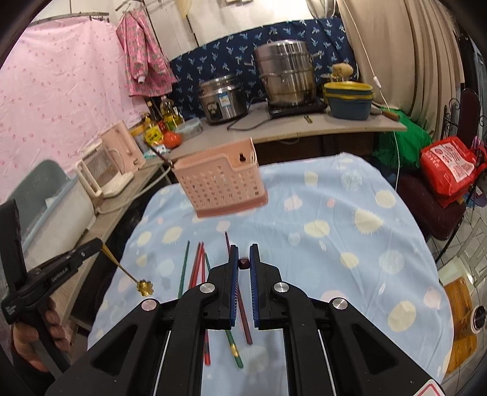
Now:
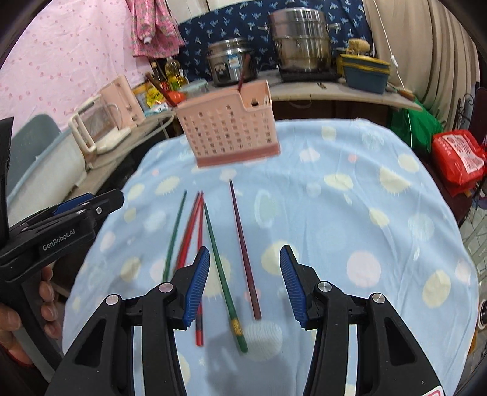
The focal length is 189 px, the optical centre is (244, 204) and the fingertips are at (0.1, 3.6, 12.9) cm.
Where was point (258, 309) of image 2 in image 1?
[249, 336]
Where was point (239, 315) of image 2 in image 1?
[235, 341]
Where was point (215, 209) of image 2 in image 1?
[214, 258]
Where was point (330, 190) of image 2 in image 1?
[308, 238]
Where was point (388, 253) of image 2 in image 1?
[356, 290]
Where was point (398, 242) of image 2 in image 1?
[365, 281]
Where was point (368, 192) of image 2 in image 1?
[342, 235]
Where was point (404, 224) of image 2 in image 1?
[374, 263]
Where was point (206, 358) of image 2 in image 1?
[213, 373]
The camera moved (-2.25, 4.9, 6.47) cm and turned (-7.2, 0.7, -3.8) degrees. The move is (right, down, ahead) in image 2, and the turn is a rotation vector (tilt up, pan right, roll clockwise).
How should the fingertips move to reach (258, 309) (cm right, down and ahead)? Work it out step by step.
Same point in image 1: (249, 336)
Lens distortion: too large to triangulate
Depth ≈ 18.6 cm
Right of the camera ≈ 1.5 cm
Down from the camera ≈ 11.5 cm
Offset = (right, down, depth) − fingertips = (1.5, 11.5, 18.6) − (0.1, 3.6, 12.9) = (1.4, 7.9, 5.7) cm
Would the fingertips close on that exact spot? no
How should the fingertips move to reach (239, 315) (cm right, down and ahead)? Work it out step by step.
Same point in image 1: (235, 341)
Lens distortion: too large to triangulate
Depth ≈ 18.8 cm
Right of the camera ≈ -0.7 cm
Down from the camera ≈ 12.5 cm
Offset = (right, down, depth) − fingertips = (-0.7, 12.5, 18.8) − (0.1, 3.6, 12.9) = (-0.8, 8.9, 5.9) cm
Would the fingertips close on that exact spot? no
